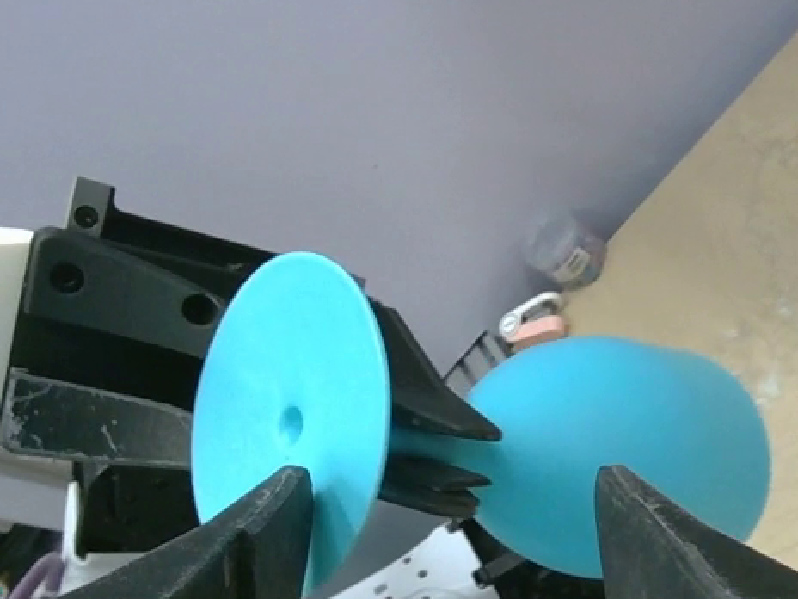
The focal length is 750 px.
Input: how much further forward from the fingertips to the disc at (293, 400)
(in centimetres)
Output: 1.7 centimetres
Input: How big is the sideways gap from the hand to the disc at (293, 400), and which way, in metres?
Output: left 0.034 metres
